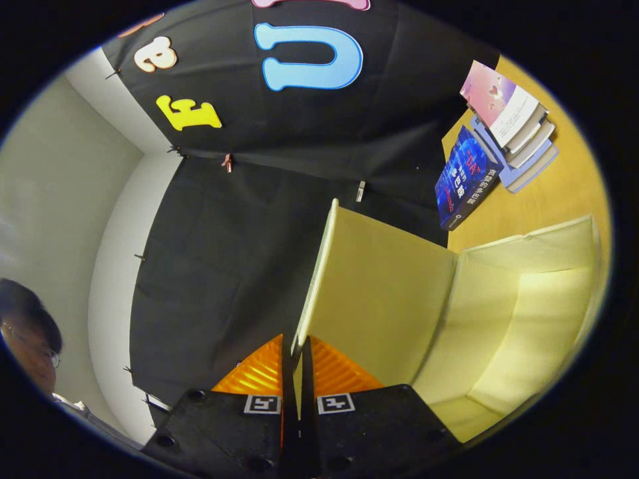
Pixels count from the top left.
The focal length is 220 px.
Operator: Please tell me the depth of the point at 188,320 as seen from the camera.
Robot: 86.4 centimeters
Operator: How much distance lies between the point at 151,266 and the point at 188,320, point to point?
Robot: 44.5 centimeters
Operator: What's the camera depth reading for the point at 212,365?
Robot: 78.8 centimeters
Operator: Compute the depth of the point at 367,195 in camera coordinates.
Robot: 100.8 centimeters
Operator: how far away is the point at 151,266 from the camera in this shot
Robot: 97.8 centimeters
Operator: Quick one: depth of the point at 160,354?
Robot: 79.5 centimeters
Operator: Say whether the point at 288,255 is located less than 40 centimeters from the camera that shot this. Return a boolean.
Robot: false
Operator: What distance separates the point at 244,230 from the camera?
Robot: 100.1 centimeters
